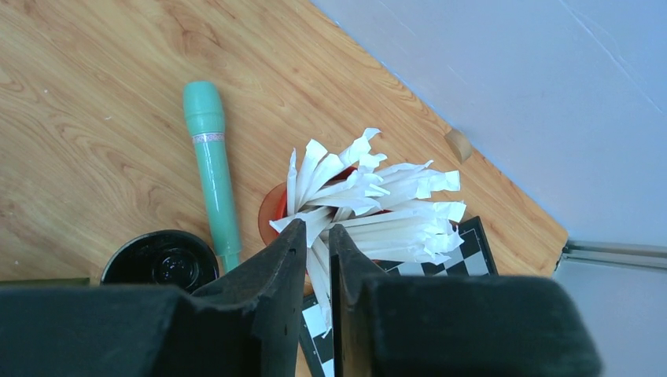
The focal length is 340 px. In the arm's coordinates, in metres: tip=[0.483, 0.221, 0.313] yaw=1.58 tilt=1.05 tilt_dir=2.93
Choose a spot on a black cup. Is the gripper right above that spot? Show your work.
Black cup: pixel (167, 257)
Going straight down, the gripper lands at: (245, 229)
Gap right in the image: about -0.083 m
Gap up in the image: about -0.029 m
Image right, in the arm's axes = (cos(yaw), sin(yaw)) = (cos(1.58), sin(1.58)) = (-0.009, 1.000)
Image up, in the arm's axes = (-sin(yaw), cos(yaw)) = (-1.000, -0.009)
Move = gap right * image right + gap up * image up = -0.083 * (-0.009, 1.000) + (-0.029) * (-1.000, -0.009) = (0.030, -0.083) m
Target = tip + move = (0.483, 0.221) + (0.030, -0.083) = (0.513, 0.138) m
Distance to move = sqrt(0.030^2 + (-0.083)^2) = 0.088 m
Lined up (within 0.02 m)? 0.088 >= 0.02, so no
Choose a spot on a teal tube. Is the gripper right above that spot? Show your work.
Teal tube: pixel (202, 104)
Going straight down, the gripper lands at: (245, 229)
Gap right in the image: about -0.057 m
Gap up in the image: about 0.140 m
Image right, in the arm's axes = (cos(yaw), sin(yaw)) = (cos(1.58), sin(1.58)) = (-0.009, 1.000)
Image up, in the arm's axes = (-sin(yaw), cos(yaw)) = (-1.000, -0.009)
Move = gap right * image right + gap up * image up = -0.057 * (-0.009, 1.000) + 0.140 * (-1.000, -0.009) = (-0.139, -0.058) m
Target = tip + move = (0.483, 0.221) + (-0.139, -0.058) = (0.344, 0.163) m
Distance to move = sqrt((-0.139)^2 + (-0.058)^2) = 0.151 m
Lined up (within 0.02 m)? 0.151 >= 0.02, so no
